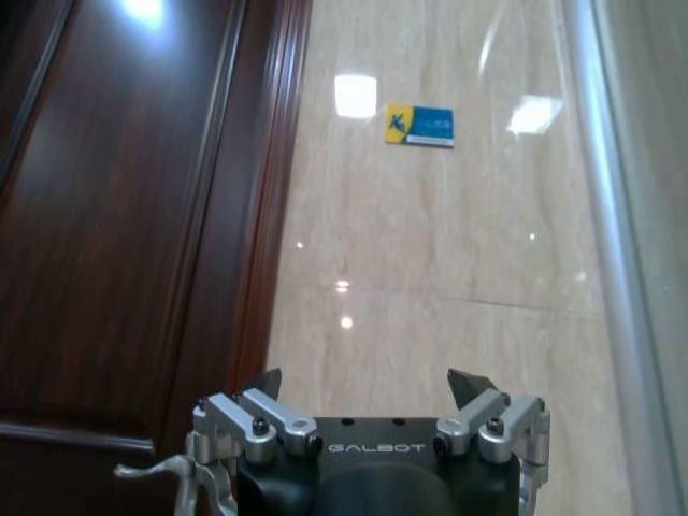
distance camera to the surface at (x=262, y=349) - 49.0 centimetres
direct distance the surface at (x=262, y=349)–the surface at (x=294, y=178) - 22.2 centimetres
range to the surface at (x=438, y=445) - 13.1 centimetres
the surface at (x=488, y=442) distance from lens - 13.0 centimetres
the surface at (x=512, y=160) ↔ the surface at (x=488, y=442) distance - 55.2 centimetres
